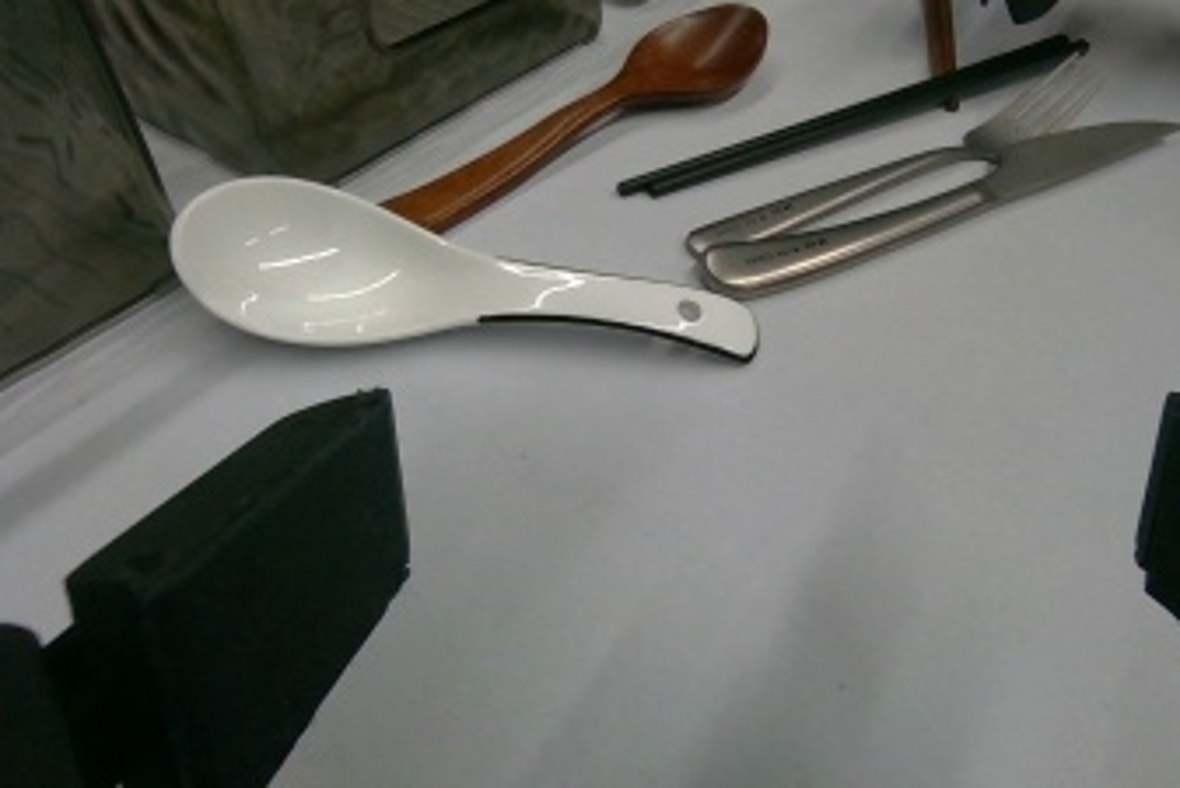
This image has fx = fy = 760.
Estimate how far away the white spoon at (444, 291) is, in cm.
17.3
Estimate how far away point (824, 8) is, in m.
0.347
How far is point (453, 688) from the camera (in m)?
0.136
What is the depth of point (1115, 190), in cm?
28.0
